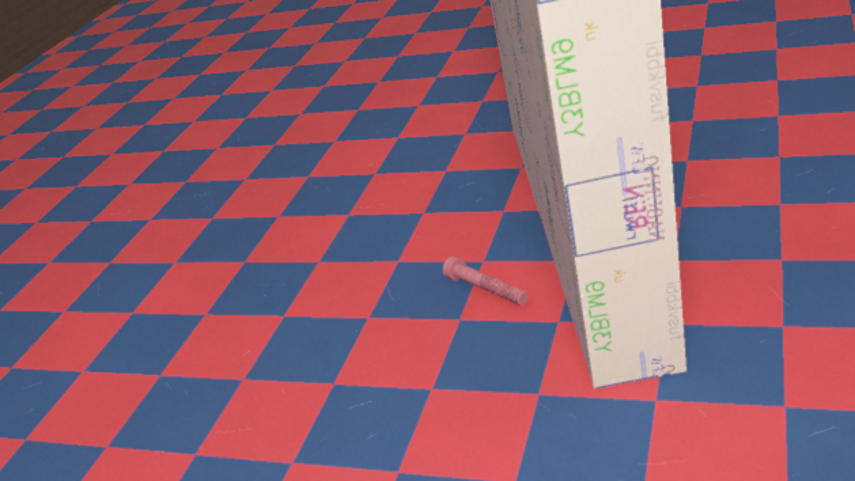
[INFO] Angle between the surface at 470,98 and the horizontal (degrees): 0
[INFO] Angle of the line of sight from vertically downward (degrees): 58
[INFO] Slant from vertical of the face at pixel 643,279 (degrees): 0
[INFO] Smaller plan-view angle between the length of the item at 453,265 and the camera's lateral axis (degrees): 48
